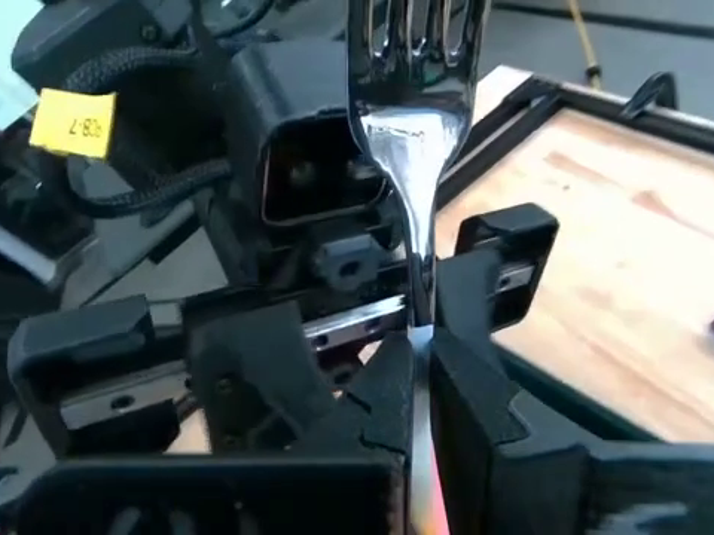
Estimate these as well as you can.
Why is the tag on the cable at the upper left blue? The tag on the cable is yellow, not blue.
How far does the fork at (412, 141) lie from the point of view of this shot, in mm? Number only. 110
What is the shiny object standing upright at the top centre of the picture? a metal fork
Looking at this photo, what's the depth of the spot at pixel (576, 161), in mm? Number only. 595
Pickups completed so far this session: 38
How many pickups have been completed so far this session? So far, 38 pickups have been completed this session.
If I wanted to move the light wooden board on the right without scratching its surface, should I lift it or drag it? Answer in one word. Lift
